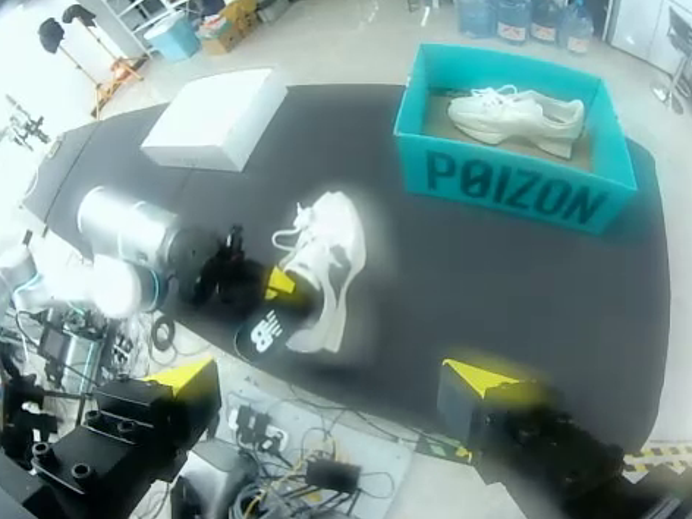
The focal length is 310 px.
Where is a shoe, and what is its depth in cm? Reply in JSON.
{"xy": [324, 257], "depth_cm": 47.4}
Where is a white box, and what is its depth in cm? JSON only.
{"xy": [211, 125], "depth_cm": 68.3}
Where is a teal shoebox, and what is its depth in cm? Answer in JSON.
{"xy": [579, 194], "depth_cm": 35.9}
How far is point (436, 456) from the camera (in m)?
0.93
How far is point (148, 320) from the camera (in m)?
1.61
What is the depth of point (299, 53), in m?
2.19
